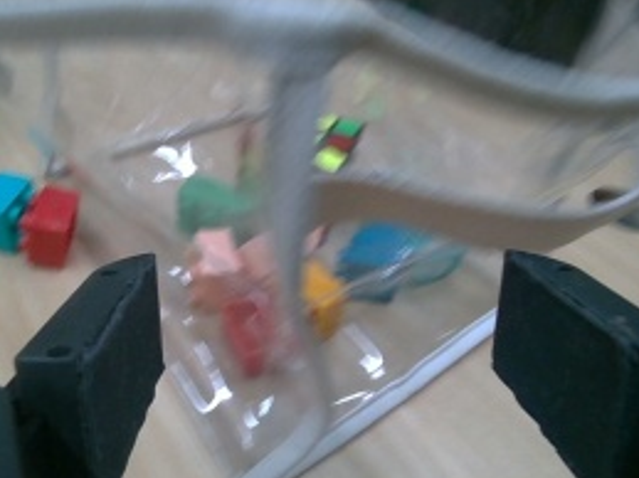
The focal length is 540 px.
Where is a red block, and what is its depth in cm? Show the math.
Pixel: (50, 220)
Endpoints: (39, 265), (55, 188)
Apparent size = sqrt((55 - 39)**2 + (265 - 188)**2) = 79 px
Actual size ~ 4.2 cm
Distance = focal length * actual size / apparent size = 540 * 4.2 / 79 = 28.7 cm
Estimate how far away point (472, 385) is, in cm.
27.1
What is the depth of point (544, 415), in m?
0.085
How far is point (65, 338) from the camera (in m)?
0.070
